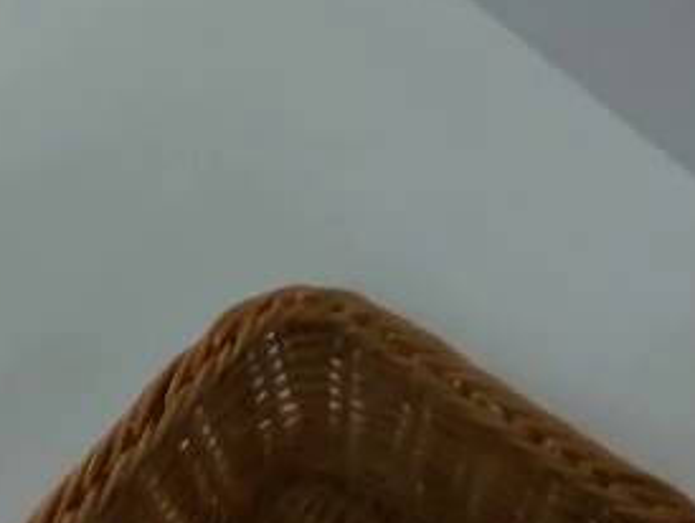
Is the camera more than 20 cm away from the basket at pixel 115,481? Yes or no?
yes

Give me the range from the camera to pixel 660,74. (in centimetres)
about 56.4 cm

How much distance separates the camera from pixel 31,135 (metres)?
about 0.589 m

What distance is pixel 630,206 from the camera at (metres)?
about 0.574 m

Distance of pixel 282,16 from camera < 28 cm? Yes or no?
no

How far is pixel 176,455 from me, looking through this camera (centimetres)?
about 46.1 cm

